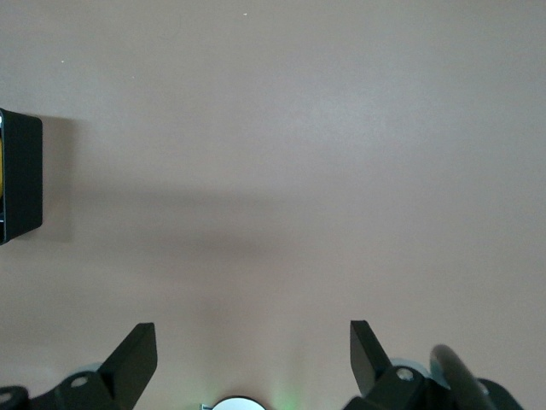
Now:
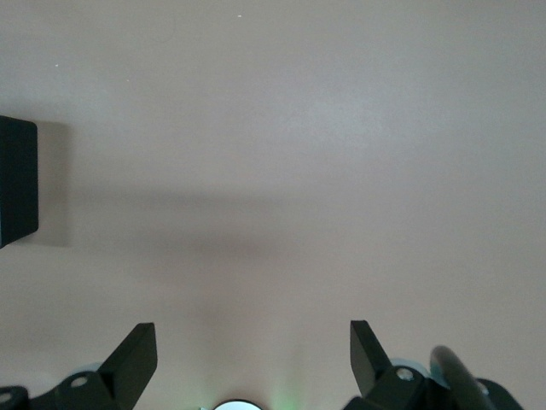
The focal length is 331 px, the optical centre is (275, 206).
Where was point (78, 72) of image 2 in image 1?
[84, 68]
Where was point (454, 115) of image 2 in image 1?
[457, 115]
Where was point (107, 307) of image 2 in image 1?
[109, 303]
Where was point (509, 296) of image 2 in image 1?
[511, 297]
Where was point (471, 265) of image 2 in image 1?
[473, 265]
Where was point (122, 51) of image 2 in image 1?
[128, 48]
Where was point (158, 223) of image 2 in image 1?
[161, 220]
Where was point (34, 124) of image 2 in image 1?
[39, 119]
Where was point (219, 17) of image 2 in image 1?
[225, 15]
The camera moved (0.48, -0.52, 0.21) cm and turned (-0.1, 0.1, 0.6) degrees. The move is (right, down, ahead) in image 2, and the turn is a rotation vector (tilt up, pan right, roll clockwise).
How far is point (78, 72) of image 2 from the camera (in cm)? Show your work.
Same point in image 1: (84, 68)
Lens distortion: small
With the camera's turn undone = (84, 68) rotated by (0.1, -0.1, -0.6) degrees = (82, 69)
Parallax in x = 82 - 78 = 4 px, too small to triangulate
Depth: about 62.4 cm
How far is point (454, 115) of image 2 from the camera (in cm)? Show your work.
Same point in image 1: (457, 115)
Lens distortion: small
With the camera's turn undone = (457, 115) rotated by (0.1, -0.1, -0.6) degrees = (455, 113)
Parallax in y = 113 - 115 = -2 px, too small to triangulate
Depth: about 60.2 cm
